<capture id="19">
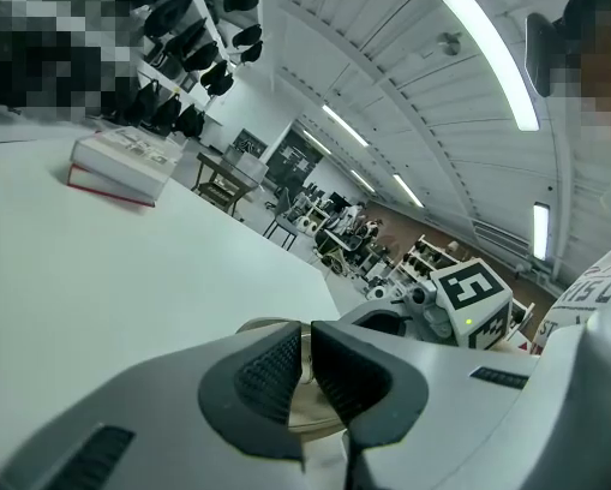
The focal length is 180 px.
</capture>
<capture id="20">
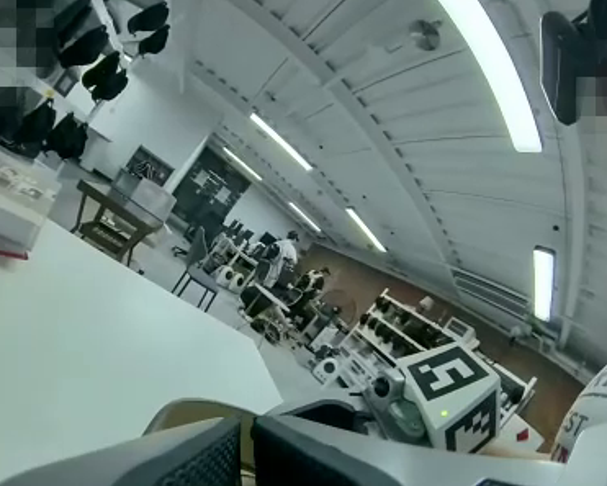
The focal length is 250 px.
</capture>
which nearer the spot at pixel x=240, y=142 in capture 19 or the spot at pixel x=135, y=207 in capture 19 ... the spot at pixel x=135, y=207 in capture 19
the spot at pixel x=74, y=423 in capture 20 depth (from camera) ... 0.10 metres
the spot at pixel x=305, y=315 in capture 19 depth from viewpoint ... 0.37 metres
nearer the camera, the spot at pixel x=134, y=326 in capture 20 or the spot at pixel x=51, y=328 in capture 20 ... the spot at pixel x=51, y=328 in capture 20
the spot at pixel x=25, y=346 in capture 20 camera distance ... 0.12 metres
